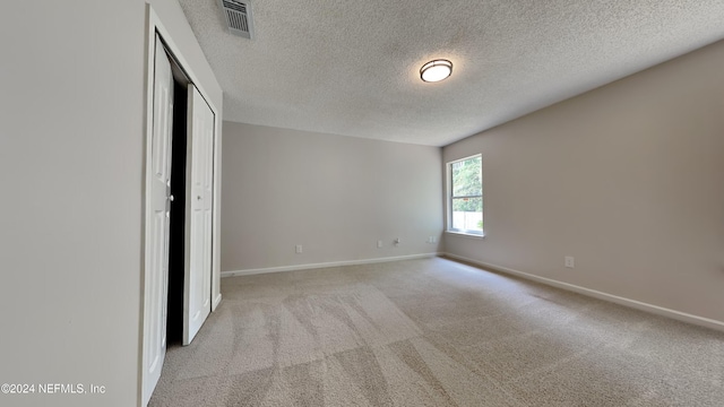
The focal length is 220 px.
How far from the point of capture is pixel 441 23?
59.2 inches

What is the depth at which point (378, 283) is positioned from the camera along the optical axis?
283cm

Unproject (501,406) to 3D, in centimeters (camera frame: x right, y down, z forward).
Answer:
(70, 101, 109)

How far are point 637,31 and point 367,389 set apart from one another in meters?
3.00

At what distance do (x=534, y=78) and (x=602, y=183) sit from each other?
1345 mm

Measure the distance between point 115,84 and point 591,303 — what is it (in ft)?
12.5

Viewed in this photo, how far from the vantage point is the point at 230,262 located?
313cm

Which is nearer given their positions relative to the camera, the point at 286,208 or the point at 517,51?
the point at 517,51

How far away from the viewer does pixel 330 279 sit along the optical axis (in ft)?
9.74

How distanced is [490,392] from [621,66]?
9.57ft

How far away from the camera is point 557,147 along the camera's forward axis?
2.70m

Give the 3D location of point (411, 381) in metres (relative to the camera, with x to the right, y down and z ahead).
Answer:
(0.28, 1.01, 1.24)

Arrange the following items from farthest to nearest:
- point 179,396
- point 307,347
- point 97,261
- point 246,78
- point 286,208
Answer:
point 286,208, point 246,78, point 307,347, point 179,396, point 97,261

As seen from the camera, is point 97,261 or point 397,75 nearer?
point 97,261

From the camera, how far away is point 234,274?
313cm

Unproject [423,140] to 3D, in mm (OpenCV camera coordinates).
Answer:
(1159, -1180, 4117)

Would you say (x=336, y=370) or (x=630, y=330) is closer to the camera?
(x=336, y=370)

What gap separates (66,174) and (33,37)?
334 millimetres

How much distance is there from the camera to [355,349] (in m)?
1.51

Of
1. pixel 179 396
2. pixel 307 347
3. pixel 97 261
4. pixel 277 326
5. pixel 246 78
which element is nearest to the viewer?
pixel 97 261

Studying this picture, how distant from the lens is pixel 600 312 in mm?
2035

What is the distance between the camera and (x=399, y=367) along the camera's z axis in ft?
4.40

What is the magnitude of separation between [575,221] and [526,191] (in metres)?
0.65
